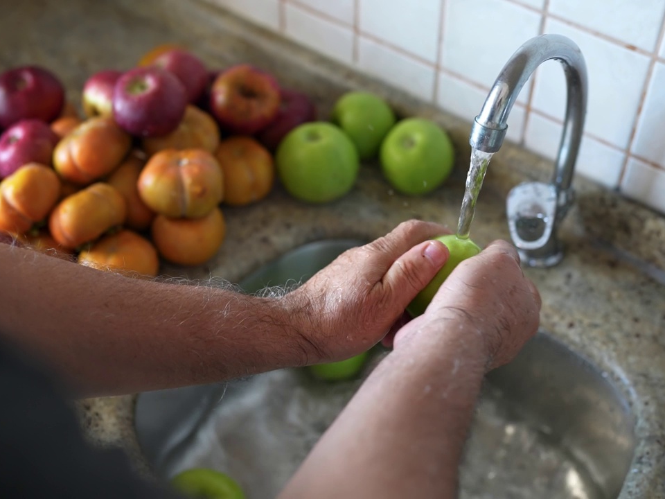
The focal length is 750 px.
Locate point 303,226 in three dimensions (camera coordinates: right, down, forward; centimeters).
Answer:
(-4, -3, 114)

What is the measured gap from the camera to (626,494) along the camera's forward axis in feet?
2.64

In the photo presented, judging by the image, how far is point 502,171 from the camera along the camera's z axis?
1.11 m

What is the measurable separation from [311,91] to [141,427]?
0.62m

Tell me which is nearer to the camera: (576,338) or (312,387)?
(576,338)

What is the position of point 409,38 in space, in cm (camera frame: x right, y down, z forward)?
(12, -32, 115)

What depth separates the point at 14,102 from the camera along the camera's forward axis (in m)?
1.14

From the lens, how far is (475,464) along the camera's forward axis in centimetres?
105

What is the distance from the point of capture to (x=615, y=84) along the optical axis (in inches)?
37.4

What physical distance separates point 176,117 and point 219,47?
36 centimetres

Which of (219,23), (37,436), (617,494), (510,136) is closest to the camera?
(37,436)

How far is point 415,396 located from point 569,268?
1.67 feet

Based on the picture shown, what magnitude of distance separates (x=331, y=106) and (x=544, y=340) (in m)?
0.55

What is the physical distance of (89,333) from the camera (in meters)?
0.75

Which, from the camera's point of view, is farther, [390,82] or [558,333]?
[390,82]

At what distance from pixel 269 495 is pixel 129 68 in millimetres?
807

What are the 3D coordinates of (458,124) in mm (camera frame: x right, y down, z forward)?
(192, -190, 1148)

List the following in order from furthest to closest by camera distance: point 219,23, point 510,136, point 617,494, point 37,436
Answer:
point 219,23 → point 510,136 → point 617,494 → point 37,436

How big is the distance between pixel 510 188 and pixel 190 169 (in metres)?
0.47

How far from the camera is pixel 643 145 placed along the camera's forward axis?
0.97m

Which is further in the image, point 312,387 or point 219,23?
point 219,23

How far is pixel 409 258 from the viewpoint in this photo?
791mm

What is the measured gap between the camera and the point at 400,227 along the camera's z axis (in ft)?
2.81
